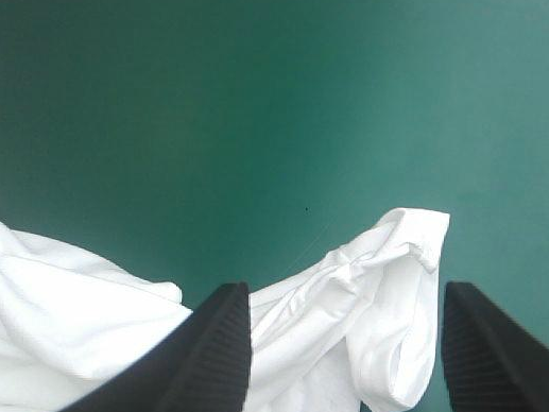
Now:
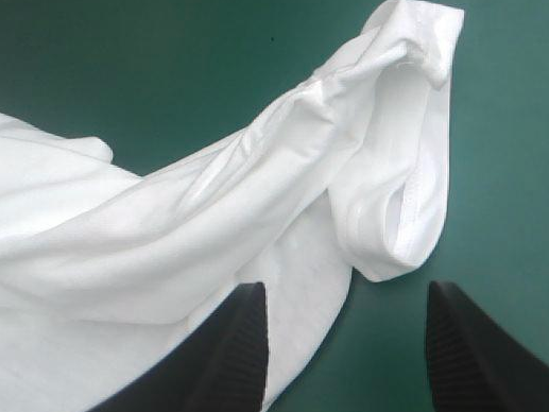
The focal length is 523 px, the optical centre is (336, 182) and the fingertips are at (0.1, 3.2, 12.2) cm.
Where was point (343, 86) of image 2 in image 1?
[364, 270]
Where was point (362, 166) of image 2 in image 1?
[372, 320]
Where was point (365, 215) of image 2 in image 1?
[375, 363]
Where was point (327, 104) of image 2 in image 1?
[352, 282]
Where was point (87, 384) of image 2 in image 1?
out of view
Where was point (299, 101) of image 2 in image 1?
[333, 279]
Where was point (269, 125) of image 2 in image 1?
[310, 294]
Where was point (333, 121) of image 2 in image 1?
[356, 293]
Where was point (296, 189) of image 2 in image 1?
[324, 339]
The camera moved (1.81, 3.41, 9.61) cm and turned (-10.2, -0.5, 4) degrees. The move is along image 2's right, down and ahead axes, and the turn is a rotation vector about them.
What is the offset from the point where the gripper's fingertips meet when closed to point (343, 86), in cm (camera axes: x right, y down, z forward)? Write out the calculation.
Match in image 1: (364, 270)
Lens distortion: small
Without the rotation = (364, 270) rotated by (10.2, 0.5, -4) degrees = (371, 174)
Disparity in y = 174 - 86 = 88 px
Pixels from centre = 174 - 182 = -8 px
Depth = (focal length * move down - pixels from centre * move ahead) / disparity = (523 * 3.41 - (-8) * 9.61) / 88 = (1783.43 - (-76.88)) / 88 = 1860.31 / 88 = 21.1 cm
Right of the camera = (x - centre x) * depth / focal length = (343 - 336) * 21.1 / 523 = 0.3 cm
Down from the camera = (y - centre y) * depth / focal length = (86 - 182) * 21.1 / 523 = -3.9 cm
From the fingertips = (right, down, depth) - fingertips = (0.3, -3.9, 21.1) - (0.1, 3.2, 12.2) = (0.2, -7.1, 8.9) cm
Is that point where the fingertips would close? no
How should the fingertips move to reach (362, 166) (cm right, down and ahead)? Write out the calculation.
Match in image 1: (372, 320)
Lens distortion: small
Without the rotation = (372, 320) rotated by (10.2, 0.5, -4) degrees = (382, 221)
Disparity in y = 221 - 166 = 55 px
Pixels from centre = 221 - 182 = 39 px
Depth = (focal length * move down - pixels from centre * move ahead) / disparity = (523 * 3.41 - 39 * 9.61) / 55 = (1783.43 - 374.79) / 55 = 1408.64 / 55 = 25.6 cm
Right of the camera = (x - centre x) * depth / focal length = (362 - 336) * 25.6 / 523 = 1.3 cm
Down from the camera = (y - centre y) * depth / focal length = (166 - 182) * 25.6 / 523 = -0.8 cm
From the fingertips = (right, down, depth) - fingertips = (1.3, -0.8, 25.6) - (0.1, 3.2, 12.2) = (1.2, -4.0, 13.4) cm
Is that point where the fingertips would close? no
